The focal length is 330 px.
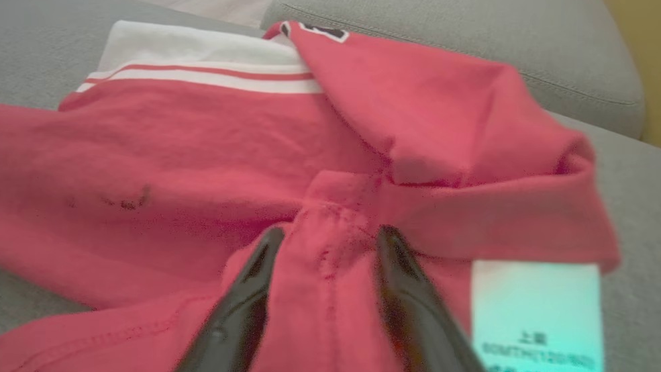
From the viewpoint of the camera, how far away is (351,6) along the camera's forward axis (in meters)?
0.486

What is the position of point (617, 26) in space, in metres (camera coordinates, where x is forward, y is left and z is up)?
(0.559, -0.494, 0.274)

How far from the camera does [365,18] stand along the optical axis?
1.531 ft

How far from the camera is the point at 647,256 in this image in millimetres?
183

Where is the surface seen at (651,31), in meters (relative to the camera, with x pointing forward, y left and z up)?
(0.465, -0.463, 0.223)

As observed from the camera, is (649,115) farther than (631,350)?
Yes

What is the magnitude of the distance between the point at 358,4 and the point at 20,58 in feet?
1.350

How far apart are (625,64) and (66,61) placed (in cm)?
67.9

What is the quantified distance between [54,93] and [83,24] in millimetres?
146

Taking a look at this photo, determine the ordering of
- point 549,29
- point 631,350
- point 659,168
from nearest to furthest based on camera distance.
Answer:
point 631,350 → point 659,168 → point 549,29

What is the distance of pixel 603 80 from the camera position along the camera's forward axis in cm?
43.3

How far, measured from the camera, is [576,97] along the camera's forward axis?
406mm

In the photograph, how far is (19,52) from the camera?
28.2 cm

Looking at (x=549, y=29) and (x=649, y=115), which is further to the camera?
(x=549, y=29)

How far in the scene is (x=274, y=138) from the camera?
0.159 metres

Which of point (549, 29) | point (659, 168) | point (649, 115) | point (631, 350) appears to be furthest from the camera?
point (549, 29)

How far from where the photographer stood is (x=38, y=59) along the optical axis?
273 mm

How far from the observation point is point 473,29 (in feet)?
1.533

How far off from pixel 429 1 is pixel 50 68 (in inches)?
19.61

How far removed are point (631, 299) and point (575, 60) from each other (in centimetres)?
41.4

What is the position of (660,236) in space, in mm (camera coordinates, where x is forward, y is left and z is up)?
(197, -198, -30)

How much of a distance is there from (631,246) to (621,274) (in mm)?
27

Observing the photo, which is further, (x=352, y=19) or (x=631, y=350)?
(x=352, y=19)
